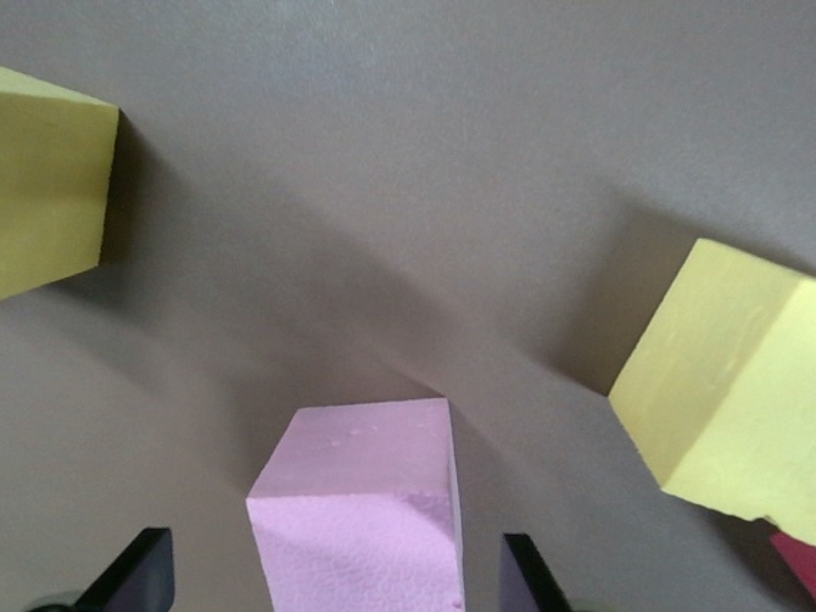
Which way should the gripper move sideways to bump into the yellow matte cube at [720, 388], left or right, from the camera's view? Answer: right
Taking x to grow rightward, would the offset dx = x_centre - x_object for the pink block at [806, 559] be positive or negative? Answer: negative
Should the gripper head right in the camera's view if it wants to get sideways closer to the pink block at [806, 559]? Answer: yes
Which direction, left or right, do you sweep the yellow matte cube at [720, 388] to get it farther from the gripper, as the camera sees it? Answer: right
